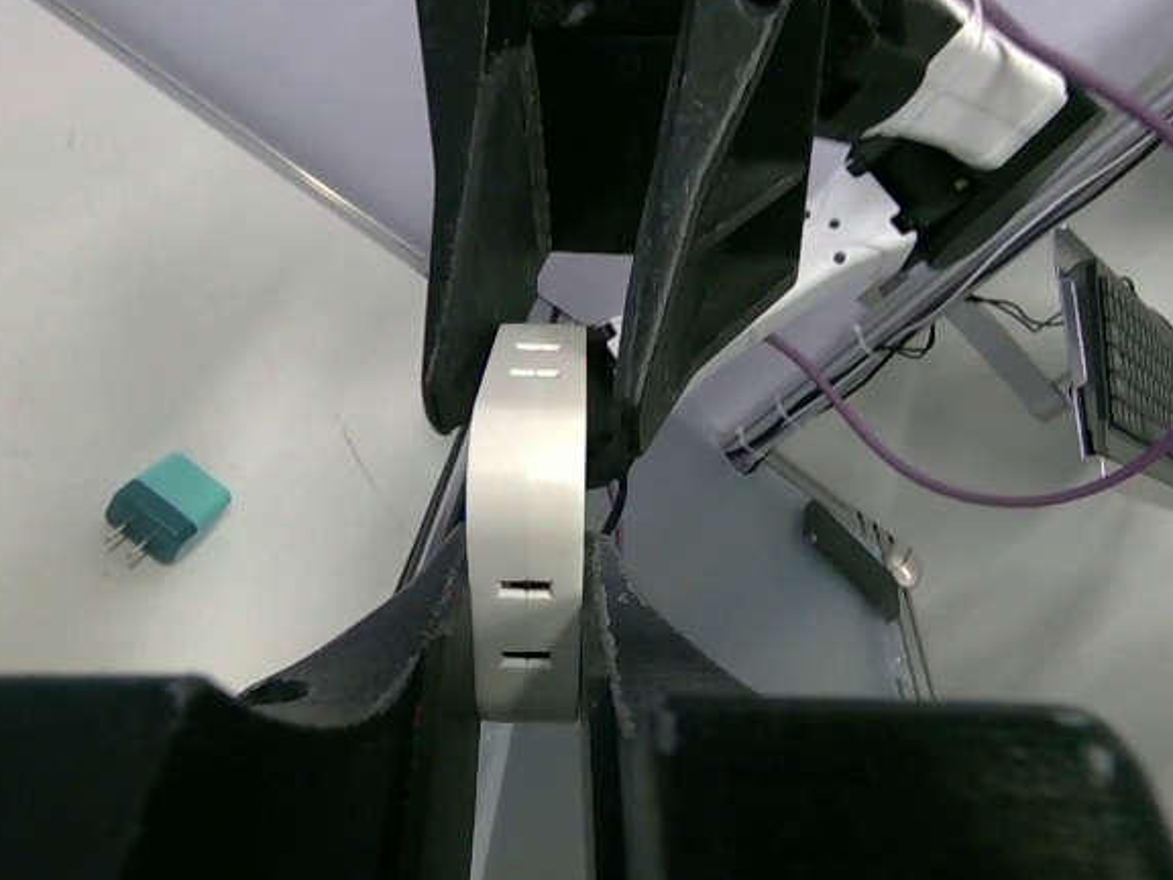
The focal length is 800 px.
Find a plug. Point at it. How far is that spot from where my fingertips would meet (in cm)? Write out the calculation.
Where the fingertips would meet: at (537, 546), depth ≈ 14.9 cm
Plug: at (168, 508), depth ≈ 39.8 cm
Forward = object depth - fingertip depth = 39.8 - 14.9 = 24.9 cm
Right of the fingertips ≈ -19.5 cm
Down from the fingertips ≈ 1.1 cm
Straight-line distance = sqrt(forward^2 + right^2 + down^2) = sqrt(24.9^2 + (-19.5)^2 + 1.1^2) = 31.6 cm
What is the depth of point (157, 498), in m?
0.397
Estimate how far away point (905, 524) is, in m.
1.058
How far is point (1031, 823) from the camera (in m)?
0.032
